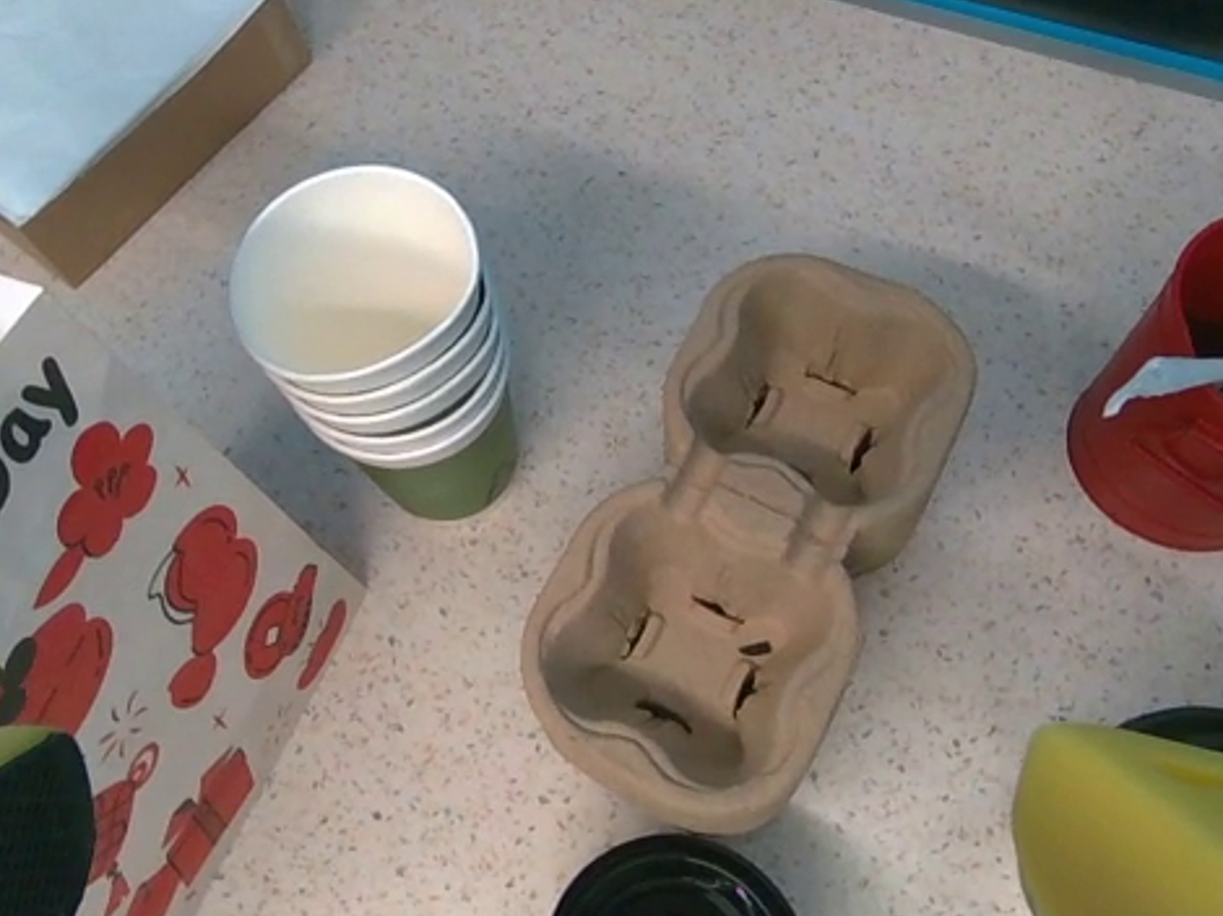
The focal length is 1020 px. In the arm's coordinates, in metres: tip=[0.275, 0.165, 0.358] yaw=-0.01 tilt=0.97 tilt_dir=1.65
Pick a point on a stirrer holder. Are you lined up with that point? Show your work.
Stirrer holder: pixel (1203, 428)
Where the gripper would land, going straight down: (653, 911)
Offset right in the image ≈ 0.205 m
Offset up in the image ≈ 0.147 m
Image right, in the arm's axes = (cos(yaw), sin(yaw)) = (cos(-0.01), sin(-0.01)) = (1.000, -0.010)
Image up, in the arm's axes = (-sin(yaw), cos(yaw)) = (0.010, 1.000)
Move = offset right × image right + offset up × image up = 0.205 × (1.000, -0.010) + 0.147 × (0.010, 1.000) = (0.206, 0.145) m
Goal = tip + move = (0.275, 0.165) + (0.206, 0.145) = (0.481, 0.310) m
Length of the move = √(0.206² + 0.145²) = 0.252 m
Lined up (within 0.02 m)? 0.252 ≥ 0.02, so no
